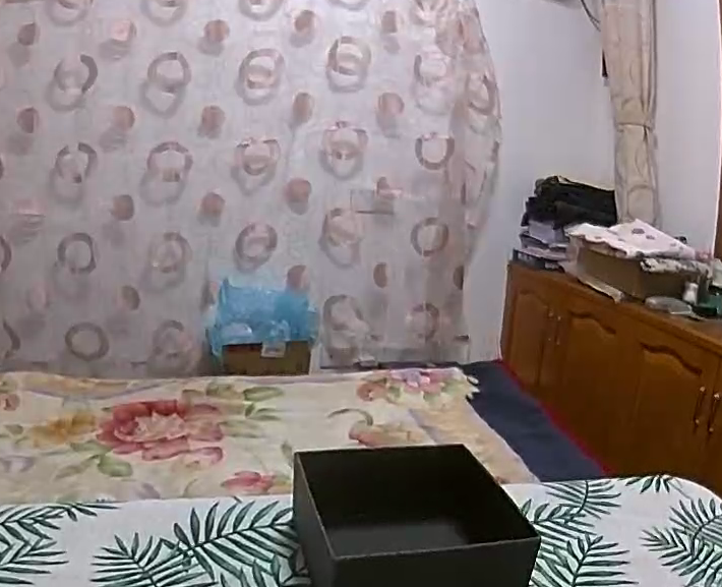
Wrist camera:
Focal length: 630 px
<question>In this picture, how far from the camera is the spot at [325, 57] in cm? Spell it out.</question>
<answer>Two hundred seventeen centimetres.</answer>
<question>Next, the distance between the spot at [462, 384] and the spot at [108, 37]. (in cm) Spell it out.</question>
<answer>One hundred sixty-three centimetres.</answer>
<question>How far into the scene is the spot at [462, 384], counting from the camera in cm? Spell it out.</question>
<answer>One hundred sixty-one centimetres.</answer>
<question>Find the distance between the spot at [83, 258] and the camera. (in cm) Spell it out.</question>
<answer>Two hundred three centimetres.</answer>
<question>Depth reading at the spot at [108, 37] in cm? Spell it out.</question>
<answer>One hundred ninety-four centimetres.</answer>
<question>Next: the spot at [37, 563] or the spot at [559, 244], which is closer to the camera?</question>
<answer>The spot at [37, 563].</answer>
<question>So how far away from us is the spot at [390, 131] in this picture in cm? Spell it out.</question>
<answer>Two hundred twenty-seven centimetres.</answer>
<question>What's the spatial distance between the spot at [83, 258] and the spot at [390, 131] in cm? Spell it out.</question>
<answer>One hundred eighteen centimetres.</answer>
